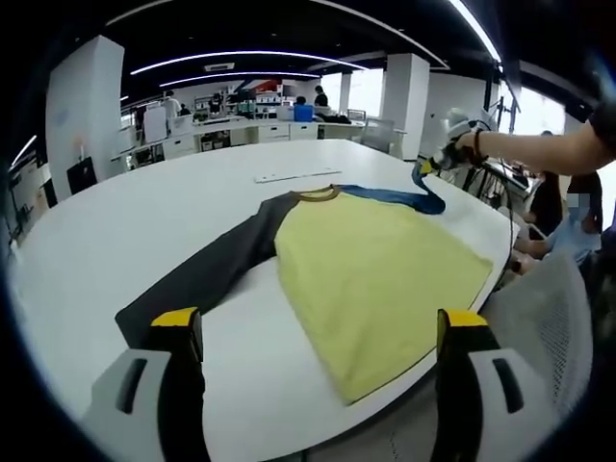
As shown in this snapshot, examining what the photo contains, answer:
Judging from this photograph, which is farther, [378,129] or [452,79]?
[452,79]

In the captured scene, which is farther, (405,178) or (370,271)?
(405,178)

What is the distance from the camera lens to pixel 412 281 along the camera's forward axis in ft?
0.911

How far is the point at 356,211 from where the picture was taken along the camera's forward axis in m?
0.436

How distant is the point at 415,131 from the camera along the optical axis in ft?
12.857

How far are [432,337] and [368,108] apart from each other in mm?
6206

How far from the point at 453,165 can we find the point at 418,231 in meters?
0.190

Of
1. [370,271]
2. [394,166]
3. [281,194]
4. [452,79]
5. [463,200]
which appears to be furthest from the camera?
[452,79]

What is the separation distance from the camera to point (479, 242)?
0.377m

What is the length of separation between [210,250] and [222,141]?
15.295 feet

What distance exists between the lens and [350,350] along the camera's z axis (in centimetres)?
19.1

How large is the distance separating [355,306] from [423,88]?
5.140 metres

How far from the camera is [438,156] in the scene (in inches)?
15.54

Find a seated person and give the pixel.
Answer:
(577, 217)

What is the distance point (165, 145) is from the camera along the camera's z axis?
5.181 feet

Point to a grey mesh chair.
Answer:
[549,318]

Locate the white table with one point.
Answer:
[125, 221]

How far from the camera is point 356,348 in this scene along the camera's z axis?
193 mm

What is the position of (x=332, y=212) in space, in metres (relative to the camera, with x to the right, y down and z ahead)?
(0.033, -0.032, 0.425)

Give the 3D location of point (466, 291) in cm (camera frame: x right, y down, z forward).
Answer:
(24.6, 10.5, 25.7)
